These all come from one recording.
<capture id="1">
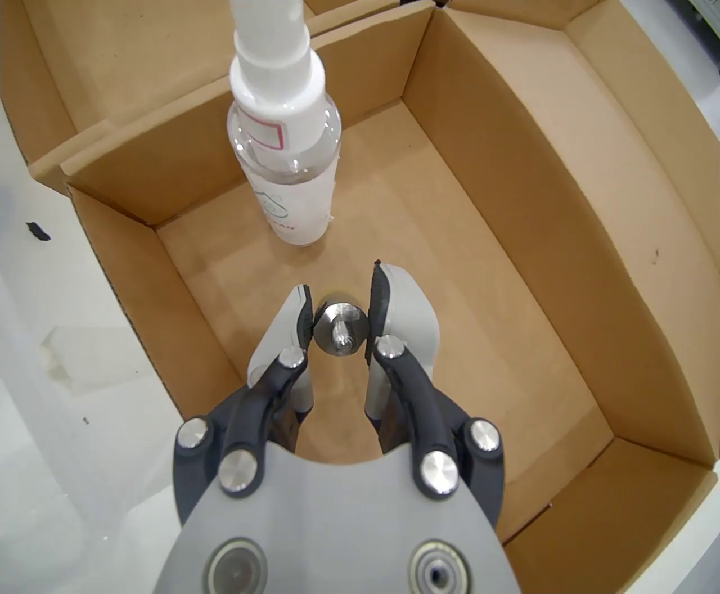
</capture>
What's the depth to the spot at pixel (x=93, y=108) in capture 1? Around 0.179 metres
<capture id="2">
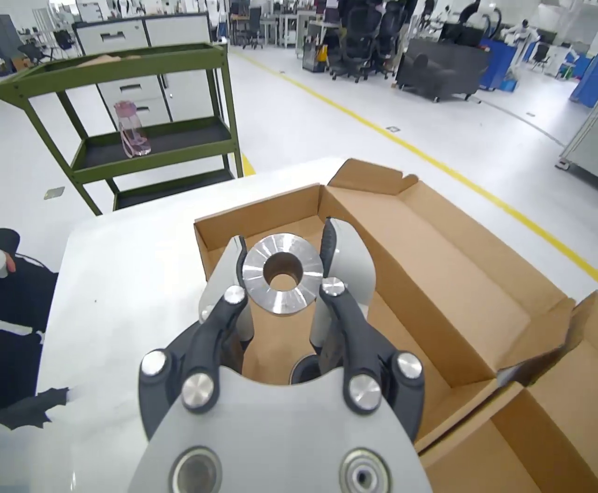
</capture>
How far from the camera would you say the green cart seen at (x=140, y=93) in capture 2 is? Around 1.401 metres
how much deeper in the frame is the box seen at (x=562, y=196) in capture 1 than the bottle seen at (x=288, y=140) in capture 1 Around 0.059 metres
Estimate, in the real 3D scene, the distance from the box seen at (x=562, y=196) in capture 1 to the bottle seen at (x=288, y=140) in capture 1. Around 0.149 metres
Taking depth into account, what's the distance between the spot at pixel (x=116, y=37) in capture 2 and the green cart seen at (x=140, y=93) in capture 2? Around 0.322 metres
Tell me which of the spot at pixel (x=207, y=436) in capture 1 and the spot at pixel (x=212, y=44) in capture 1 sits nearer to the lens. The spot at pixel (x=207, y=436) in capture 1
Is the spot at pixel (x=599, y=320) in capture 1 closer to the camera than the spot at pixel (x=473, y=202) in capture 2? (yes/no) Yes
